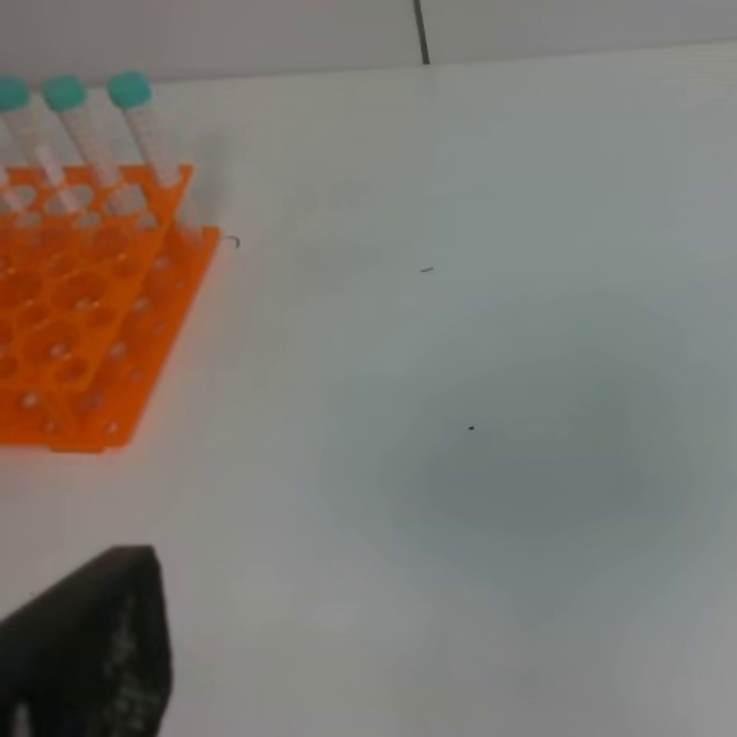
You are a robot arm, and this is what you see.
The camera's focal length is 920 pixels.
* **the rack @ (x=77, y=340) L/R of the jaws:** left
* **fingers to the rack @ (x=77, y=340) forward along the gripper's pointing direction:** 0.36 metres
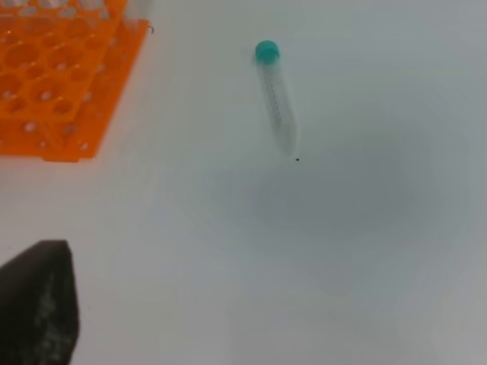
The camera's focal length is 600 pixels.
* **the rack @ (x=36, y=73) L/R of the jaws:** left
* **fingers to the rack @ (x=36, y=73) forward along the gripper's pointing direction:** 0.38 metres
